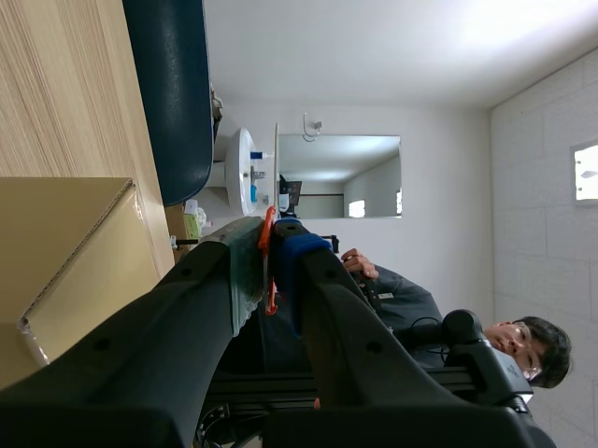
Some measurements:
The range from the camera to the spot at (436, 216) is 2.73 m.
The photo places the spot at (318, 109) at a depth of 2.76 m.
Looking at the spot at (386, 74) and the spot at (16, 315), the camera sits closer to the spot at (16, 315).
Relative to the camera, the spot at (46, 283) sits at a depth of 0.12 m.
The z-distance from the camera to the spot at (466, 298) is 2.74 m.
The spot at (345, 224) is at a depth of 2.77 m.
